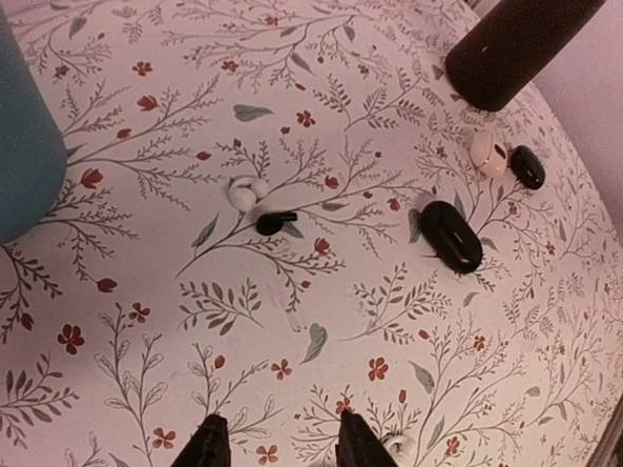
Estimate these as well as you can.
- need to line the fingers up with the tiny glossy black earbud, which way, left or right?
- Left.
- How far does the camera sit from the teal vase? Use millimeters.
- 132mm.
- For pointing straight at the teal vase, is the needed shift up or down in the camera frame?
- Up.
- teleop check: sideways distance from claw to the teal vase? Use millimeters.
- Left by 132mm.
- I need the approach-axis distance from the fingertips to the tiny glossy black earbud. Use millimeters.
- 155mm.
